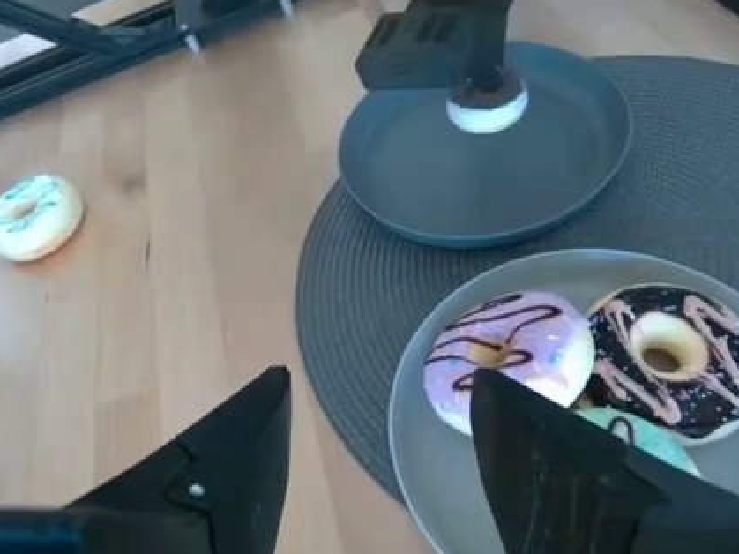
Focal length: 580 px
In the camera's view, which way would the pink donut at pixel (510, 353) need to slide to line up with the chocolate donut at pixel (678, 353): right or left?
Right.
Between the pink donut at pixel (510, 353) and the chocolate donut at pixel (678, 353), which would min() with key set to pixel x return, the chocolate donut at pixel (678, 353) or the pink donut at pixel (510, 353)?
The pink donut.
